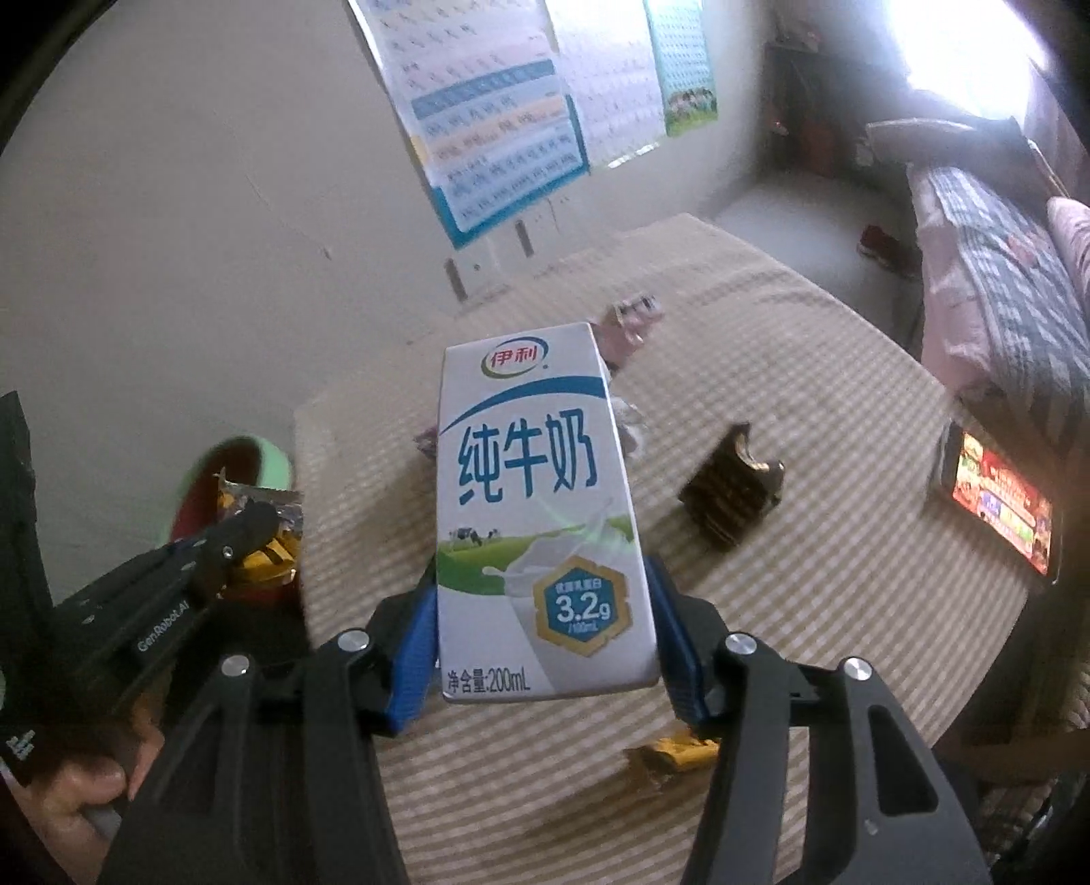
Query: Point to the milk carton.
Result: (539,511)
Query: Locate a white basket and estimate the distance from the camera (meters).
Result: I don't see any white basket in this image.
